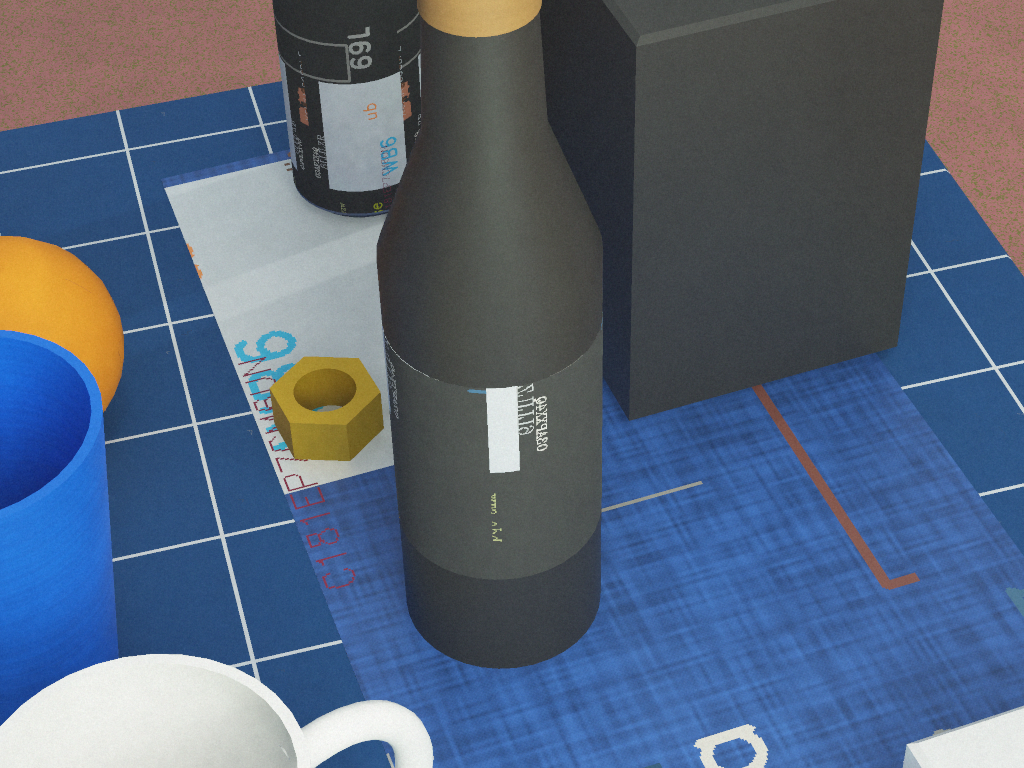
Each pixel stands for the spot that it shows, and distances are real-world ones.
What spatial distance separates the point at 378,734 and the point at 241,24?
185.7 cm

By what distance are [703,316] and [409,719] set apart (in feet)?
0.671

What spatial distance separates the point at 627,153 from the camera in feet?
2.083

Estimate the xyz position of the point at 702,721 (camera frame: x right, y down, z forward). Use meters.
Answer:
(0.055, 0.098, 0.616)

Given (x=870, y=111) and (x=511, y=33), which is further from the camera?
(x=870, y=111)

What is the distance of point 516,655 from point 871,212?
0.185 metres

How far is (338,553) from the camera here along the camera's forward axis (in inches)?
26.27

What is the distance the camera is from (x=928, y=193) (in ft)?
2.603

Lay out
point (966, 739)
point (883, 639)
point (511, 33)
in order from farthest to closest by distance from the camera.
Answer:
point (883, 639) → point (966, 739) → point (511, 33)

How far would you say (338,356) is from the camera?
73.4cm

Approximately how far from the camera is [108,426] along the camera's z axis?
2.337ft

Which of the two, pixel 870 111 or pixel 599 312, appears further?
pixel 870 111

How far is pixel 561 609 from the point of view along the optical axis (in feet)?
2.041

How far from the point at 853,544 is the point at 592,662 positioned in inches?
3.74

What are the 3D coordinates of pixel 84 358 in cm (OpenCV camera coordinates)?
(-13.5, -0.8, 66.8)

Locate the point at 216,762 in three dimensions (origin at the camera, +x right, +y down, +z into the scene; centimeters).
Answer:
(-7.6, 9.8, 54.7)

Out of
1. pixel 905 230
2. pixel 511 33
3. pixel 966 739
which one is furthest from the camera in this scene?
pixel 905 230

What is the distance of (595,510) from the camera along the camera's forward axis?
0.612 metres

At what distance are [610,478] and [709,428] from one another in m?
0.040

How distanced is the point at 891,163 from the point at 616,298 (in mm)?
97

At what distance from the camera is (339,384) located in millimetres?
709

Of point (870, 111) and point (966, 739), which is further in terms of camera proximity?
point (870, 111)

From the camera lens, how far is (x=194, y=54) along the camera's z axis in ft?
7.421
